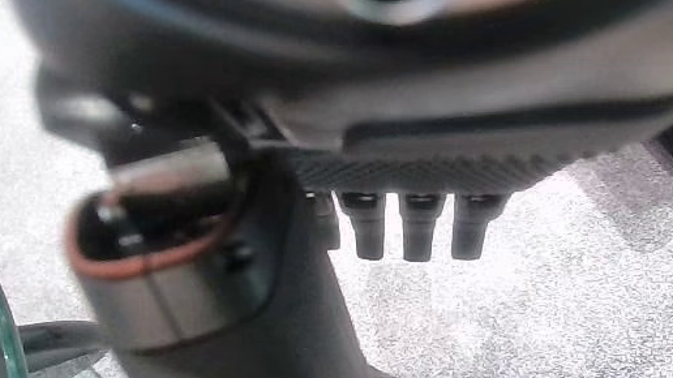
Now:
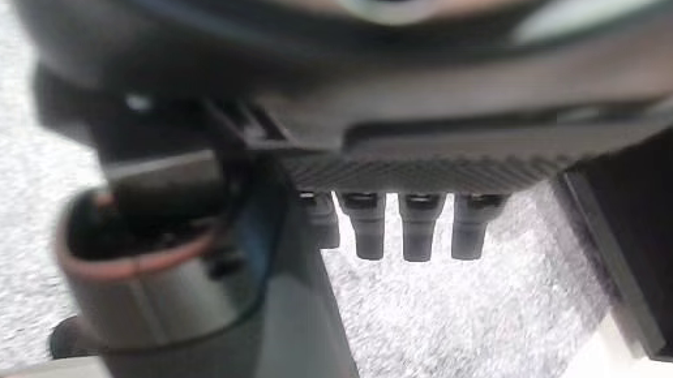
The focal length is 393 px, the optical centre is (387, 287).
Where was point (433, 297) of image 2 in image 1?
[583, 315]
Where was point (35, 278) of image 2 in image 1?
hidden
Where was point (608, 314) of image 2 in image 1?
out of view
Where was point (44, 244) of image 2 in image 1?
hidden
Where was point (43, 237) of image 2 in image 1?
hidden
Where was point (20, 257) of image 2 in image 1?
hidden
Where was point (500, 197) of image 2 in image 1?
on the gripper
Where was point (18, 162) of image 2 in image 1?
hidden
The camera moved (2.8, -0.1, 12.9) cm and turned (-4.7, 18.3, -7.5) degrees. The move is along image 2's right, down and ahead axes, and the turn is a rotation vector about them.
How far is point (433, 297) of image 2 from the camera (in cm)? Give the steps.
Same point in image 1: (583, 315)
Lens distortion: small
Corrected for the turn = (583, 315) rotated by (4.7, -18.3, 7.5) degrees = (441, 297)
Disparity in x = 441 - 433 = 8 px, too small to triangulate
Depth by eye ≈ 57.3 cm
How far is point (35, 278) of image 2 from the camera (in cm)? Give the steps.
Same point in image 1: hidden, so can't triangulate
Depth by eye ≈ 42.5 cm
